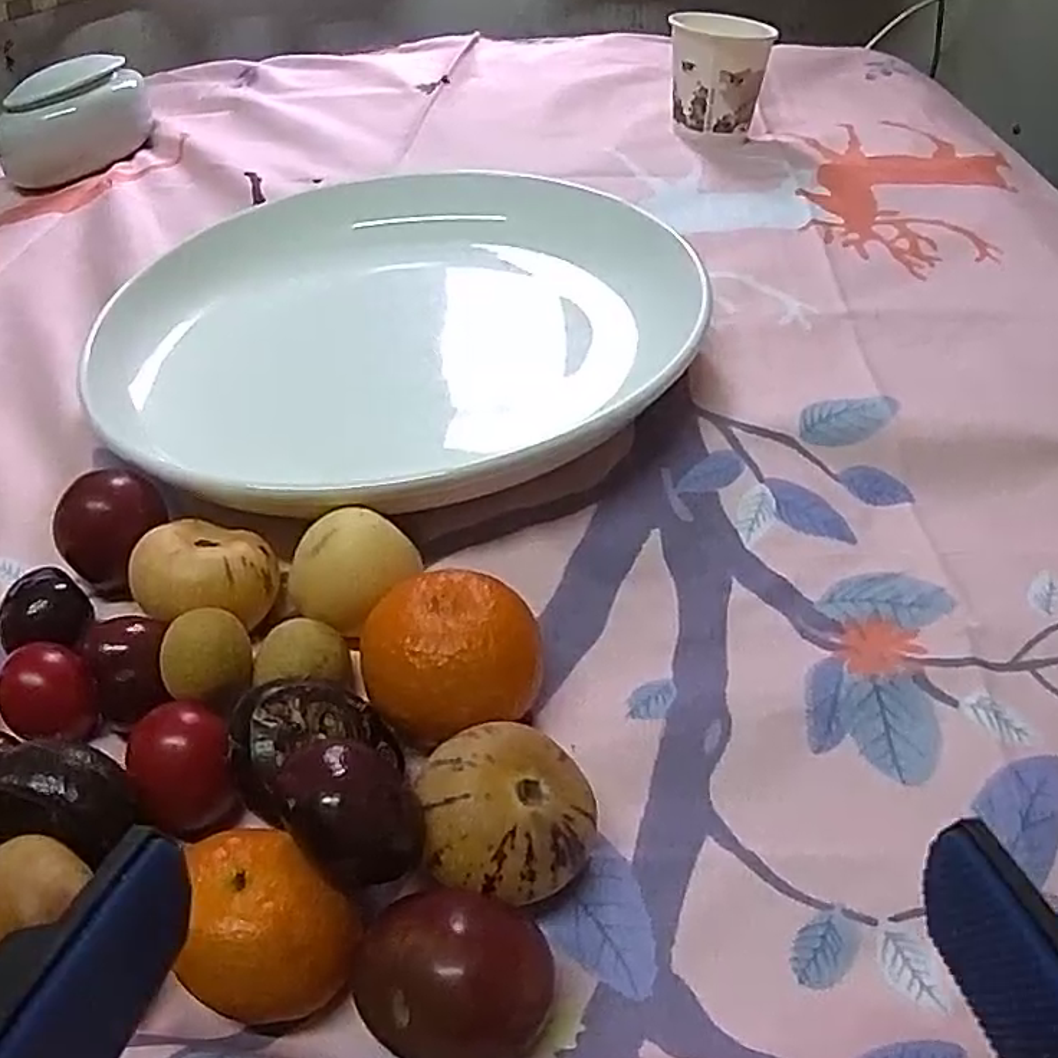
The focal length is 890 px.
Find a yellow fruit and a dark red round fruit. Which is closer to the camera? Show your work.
Yellow fruit: pixel (352, 558), depth ~ 23.9 cm
Dark red round fruit: pixel (49, 695), depth ~ 21.7 cm
Depths: 21.7 < 23.9
Answer: dark red round fruit
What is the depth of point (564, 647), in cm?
25.4
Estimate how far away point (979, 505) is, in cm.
28.7
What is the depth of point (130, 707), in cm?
22.2
